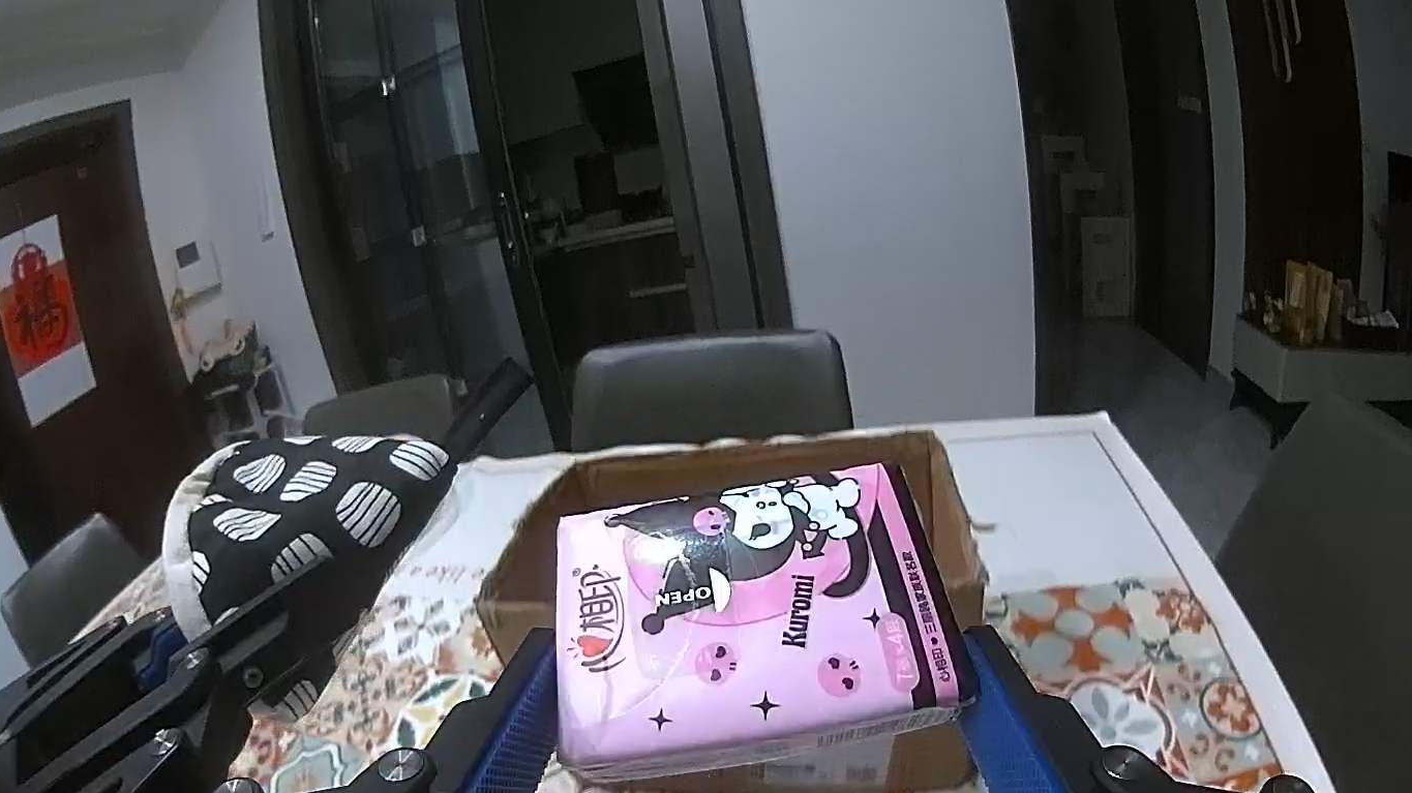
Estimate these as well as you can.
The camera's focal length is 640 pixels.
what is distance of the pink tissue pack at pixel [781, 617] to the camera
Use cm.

10.2 centimeters

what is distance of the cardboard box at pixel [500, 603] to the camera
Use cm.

27.3 centimeters

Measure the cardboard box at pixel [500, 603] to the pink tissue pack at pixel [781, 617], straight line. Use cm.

21.4 centimeters

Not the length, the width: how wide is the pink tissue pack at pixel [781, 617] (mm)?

67 millimeters

